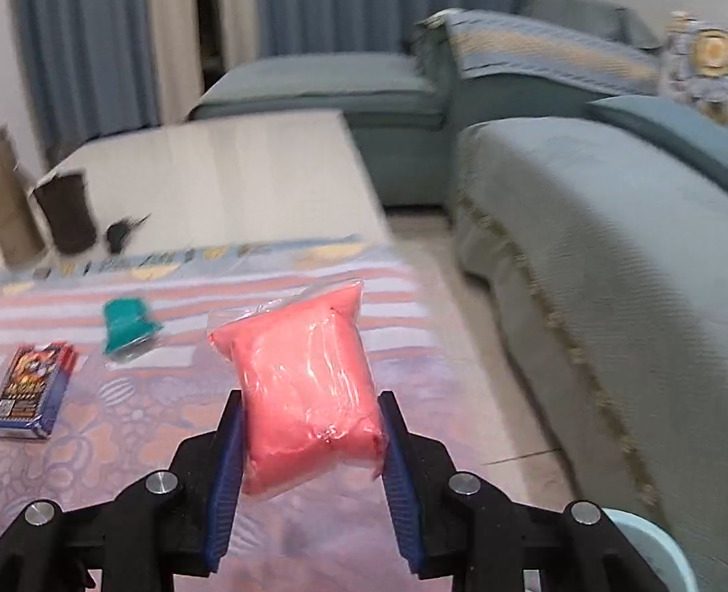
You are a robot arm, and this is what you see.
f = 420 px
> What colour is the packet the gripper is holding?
The packet is a coral pink colour.
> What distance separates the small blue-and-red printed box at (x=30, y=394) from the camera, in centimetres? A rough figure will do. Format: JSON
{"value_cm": 23}
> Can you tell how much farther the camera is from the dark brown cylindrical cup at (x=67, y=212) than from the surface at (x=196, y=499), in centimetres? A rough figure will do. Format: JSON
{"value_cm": 33}
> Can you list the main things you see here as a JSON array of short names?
["gripper", "soft packet in clear wrapping", "small printed box", "small wrapped item", "patterned tablecloth", "table", "dark brown cylinder", "tan cylinder", "sofa", "cushions", "curtains", "tiled floor", "round-rimmed container"]
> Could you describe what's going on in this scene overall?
A black and blue gripper is holding a soft, plastic-wrapped packet above a table partly covered with a patterned cloth. A few small items sit on the table, including a printed box and a dark cylinder. Around it is what looks like a living room, with a covered sofa and curtains in the background.
